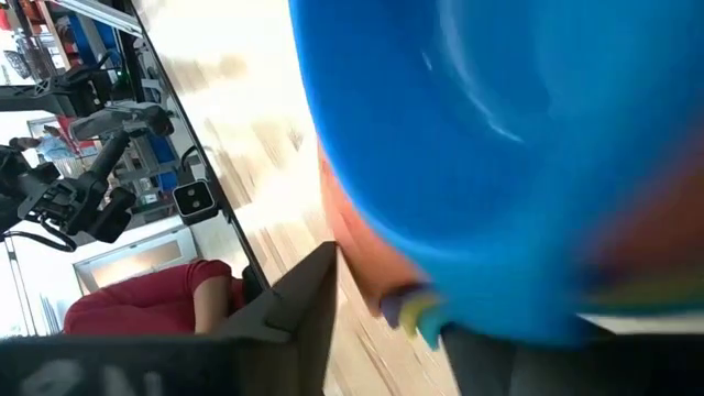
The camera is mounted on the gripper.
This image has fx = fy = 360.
Prompt: Work out how far the spot at pixel 178,34 is from the camera's viewpoint. I need it in cm. Tell me briefly.
Response: About 39 centimetres from the camera.

Prompt: Work out how far the spot at pixel 490,326 is from the camera's viewpoint. I need it in cm. Tell me briefly.
Response: About 7 centimetres from the camera.

Prompt: Work out how far the spot at pixel 229,172 is from the camera's viewpoint. I need it in cm. Tell me briefly.
Response: About 40 centimetres from the camera.

Prompt: Work out how far the spot at pixel 244,165 is from the camera's viewpoint. I need it in cm. Tell me briefly.
Response: About 34 centimetres from the camera.

Prompt: Work out how far the spot at pixel 70,224 is from the camera's viewpoint. I need it in cm. Tell me briefly.
Response: About 56 centimetres from the camera.

